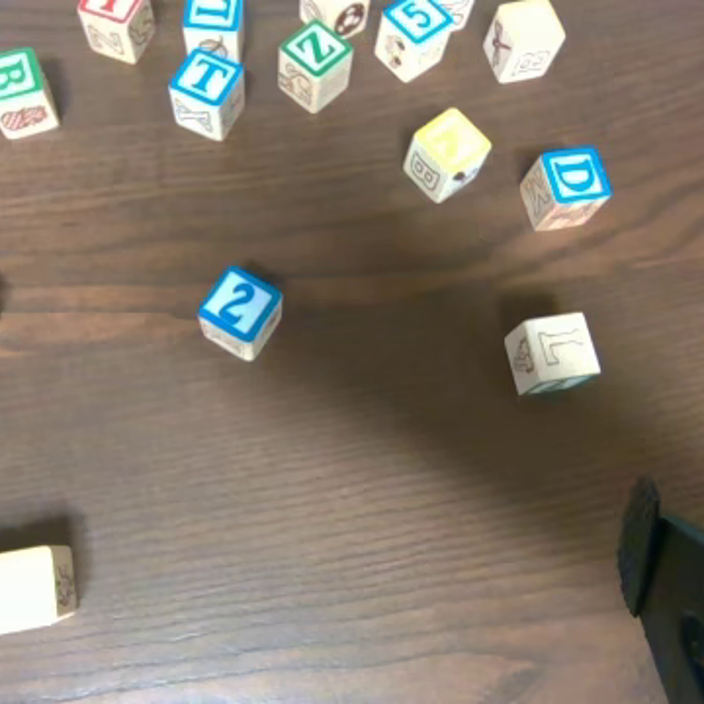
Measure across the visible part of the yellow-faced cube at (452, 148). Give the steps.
Physical size ≈ 4.1 cm
Opposite edges: (417, 184), (475, 126)
Size in pixels = √((475 − 417)² + (184 − 126)²) = 82 px
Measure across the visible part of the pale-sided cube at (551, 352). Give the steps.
Physical size ≈ 3.7 cm
Opposite edges: (512, 363), (591, 343)
Size in pixels = √((591 − 512)² + (363 − 343)²) = 81 px
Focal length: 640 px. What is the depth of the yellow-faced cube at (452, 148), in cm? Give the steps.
Distance = focal length × physical size ÷ size in pixels = 640 × 4.1 ÷ 82 = 32.0 cm
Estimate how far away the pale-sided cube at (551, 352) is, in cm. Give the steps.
Distance = focal length × physical size ÷ size in pixels = 640 × 3.7 ÷ 81 = 29.2 cm
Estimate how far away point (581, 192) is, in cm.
31.9
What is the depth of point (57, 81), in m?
0.36
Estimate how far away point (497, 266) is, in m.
0.34
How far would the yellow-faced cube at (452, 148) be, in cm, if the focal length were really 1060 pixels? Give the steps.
Distance = focal length × physical size ÷ size in pixels = 1060 × 4.1 ÷ 82 = 53.0 cm
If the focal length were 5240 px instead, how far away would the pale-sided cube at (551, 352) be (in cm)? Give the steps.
Distance = focal length × physical size ÷ size in pixels = 5240 × 3.7 ÷ 81 = 239.4 cm
